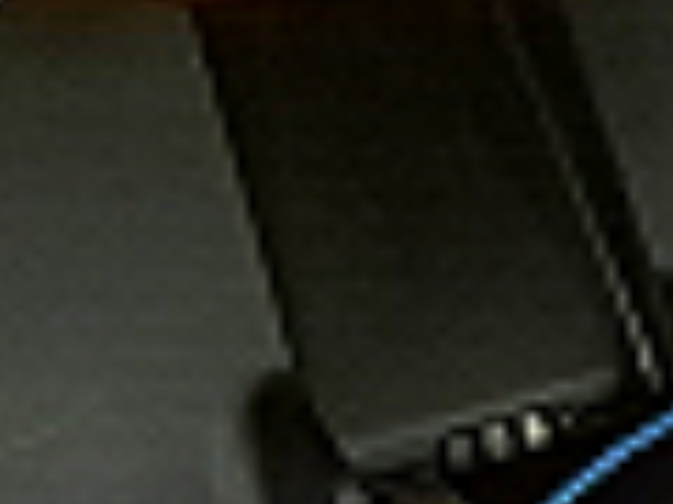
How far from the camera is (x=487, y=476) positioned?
0.382m

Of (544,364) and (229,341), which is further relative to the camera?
(544,364)

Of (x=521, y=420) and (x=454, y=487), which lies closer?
(x=454, y=487)

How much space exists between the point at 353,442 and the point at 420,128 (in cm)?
16.6

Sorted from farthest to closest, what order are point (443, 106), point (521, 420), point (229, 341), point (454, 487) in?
1. point (443, 106)
2. point (521, 420)
3. point (229, 341)
4. point (454, 487)

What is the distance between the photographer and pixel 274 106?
50.6 cm

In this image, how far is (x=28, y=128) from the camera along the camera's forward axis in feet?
1.440

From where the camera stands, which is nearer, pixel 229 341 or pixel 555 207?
pixel 229 341

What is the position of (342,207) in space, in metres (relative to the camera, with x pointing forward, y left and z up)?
(0.493, -0.004, 0.021)

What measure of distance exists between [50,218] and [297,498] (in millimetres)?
152

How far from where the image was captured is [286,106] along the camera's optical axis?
508 mm

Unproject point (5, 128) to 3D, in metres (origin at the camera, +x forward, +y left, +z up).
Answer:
(0.437, 0.132, 0.049)

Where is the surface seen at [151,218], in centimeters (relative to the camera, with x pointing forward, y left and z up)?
(43.8, 7.5, 1.4)

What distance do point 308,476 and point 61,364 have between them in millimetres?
108

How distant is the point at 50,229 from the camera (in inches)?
16.89

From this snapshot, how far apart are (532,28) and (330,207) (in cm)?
15.4

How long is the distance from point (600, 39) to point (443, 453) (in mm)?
232

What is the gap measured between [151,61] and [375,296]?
0.144 metres

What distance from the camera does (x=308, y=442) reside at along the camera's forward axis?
0.398 meters

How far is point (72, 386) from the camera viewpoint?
1.356 feet

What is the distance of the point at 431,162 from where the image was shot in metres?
0.514

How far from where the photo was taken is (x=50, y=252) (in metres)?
0.427

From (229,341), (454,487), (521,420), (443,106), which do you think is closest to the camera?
(454,487)
